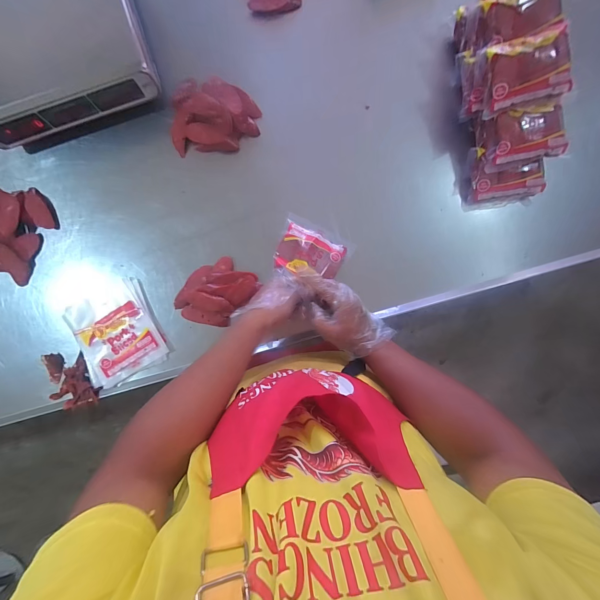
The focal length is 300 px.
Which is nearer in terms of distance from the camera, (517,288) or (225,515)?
(225,515)

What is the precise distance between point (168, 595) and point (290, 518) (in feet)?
0.280

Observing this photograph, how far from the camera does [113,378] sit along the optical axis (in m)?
0.636

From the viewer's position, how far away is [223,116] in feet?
1.976

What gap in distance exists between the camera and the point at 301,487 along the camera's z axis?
0.848 ft

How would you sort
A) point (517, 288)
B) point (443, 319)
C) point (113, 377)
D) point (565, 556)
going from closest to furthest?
1. point (565, 556)
2. point (113, 377)
3. point (517, 288)
4. point (443, 319)

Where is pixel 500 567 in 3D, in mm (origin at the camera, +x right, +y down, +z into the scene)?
(133, 177, 200)

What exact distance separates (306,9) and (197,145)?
1.172ft

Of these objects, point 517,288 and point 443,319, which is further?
point 443,319

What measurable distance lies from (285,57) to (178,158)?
31.1 cm

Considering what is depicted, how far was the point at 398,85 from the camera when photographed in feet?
1.988

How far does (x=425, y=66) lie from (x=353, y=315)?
52.8 cm

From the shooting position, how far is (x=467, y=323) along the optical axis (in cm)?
130.6

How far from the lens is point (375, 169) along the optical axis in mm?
655

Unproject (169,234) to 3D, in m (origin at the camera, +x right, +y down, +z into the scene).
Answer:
(-0.279, -0.140, 0.647)

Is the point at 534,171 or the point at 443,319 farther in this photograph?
the point at 443,319

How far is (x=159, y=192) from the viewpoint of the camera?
2.117 ft

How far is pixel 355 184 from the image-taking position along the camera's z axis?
683 millimetres

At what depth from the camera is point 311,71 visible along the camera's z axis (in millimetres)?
640

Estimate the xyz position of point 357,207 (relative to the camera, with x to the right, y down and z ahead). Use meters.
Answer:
(0.133, -0.215, 0.703)

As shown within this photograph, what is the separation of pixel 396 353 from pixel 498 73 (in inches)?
19.89

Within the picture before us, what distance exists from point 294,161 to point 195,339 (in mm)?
454

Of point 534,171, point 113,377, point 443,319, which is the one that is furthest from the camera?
point 443,319
